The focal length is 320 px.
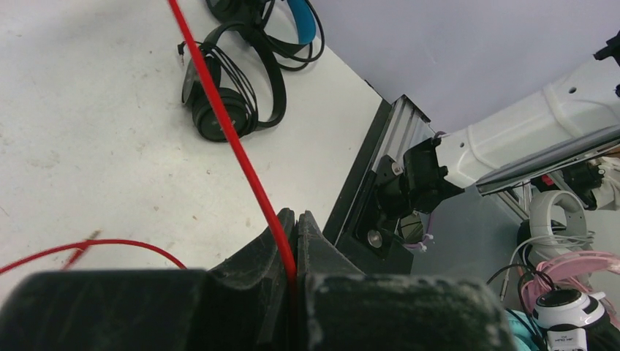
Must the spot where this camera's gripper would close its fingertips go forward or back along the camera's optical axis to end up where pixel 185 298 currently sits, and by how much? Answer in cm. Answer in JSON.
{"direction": "back", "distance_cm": 11.6}

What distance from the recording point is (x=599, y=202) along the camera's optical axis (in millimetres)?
1259

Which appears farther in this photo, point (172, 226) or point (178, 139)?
point (178, 139)

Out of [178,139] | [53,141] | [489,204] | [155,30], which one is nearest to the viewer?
[53,141]

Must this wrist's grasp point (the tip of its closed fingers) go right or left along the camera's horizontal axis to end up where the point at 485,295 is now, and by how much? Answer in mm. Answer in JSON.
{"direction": "right", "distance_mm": 23}

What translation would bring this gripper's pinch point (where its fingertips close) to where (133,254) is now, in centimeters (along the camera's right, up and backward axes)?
(-17.3, -5.9, -17.1)

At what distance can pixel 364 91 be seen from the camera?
2.180 ft

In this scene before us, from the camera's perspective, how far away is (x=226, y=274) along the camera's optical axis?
73 mm

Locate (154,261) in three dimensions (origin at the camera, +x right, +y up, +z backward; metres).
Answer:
(-0.160, -0.085, -0.328)

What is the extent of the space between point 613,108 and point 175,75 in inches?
19.32

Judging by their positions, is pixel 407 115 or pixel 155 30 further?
pixel 407 115

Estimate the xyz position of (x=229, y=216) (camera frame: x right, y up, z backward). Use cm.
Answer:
(-9.7, -4.6, -39.2)

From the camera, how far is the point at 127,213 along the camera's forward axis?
1.088 ft

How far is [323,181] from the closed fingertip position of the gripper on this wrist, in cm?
35.2

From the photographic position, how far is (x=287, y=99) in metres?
0.528

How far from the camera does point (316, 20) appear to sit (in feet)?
1.932

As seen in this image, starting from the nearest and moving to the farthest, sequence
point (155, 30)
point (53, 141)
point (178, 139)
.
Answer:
1. point (53, 141)
2. point (178, 139)
3. point (155, 30)

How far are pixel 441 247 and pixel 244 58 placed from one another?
0.485m

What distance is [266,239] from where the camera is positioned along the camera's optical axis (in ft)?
0.339

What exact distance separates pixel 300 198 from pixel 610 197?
4.826 ft

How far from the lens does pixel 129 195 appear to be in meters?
0.339

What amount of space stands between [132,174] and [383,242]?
369mm

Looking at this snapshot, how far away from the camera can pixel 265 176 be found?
0.445 metres

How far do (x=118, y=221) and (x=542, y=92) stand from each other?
0.469 meters

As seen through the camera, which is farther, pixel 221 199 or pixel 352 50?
pixel 352 50

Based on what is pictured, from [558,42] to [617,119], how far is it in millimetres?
345

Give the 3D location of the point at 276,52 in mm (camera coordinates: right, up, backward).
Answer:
(-52, 205, -509)
